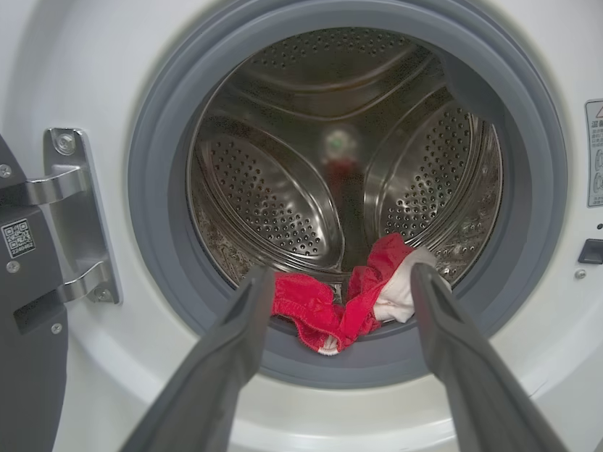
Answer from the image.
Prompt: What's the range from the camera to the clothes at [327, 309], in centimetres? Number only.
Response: 38.0

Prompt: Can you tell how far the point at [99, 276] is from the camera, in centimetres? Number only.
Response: 29.1

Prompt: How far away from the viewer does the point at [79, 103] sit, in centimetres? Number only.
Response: 24.3

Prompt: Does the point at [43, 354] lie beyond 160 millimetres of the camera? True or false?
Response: True

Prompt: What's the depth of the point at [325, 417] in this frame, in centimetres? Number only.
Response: 35.7

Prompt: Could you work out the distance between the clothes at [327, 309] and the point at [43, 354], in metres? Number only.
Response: 0.238

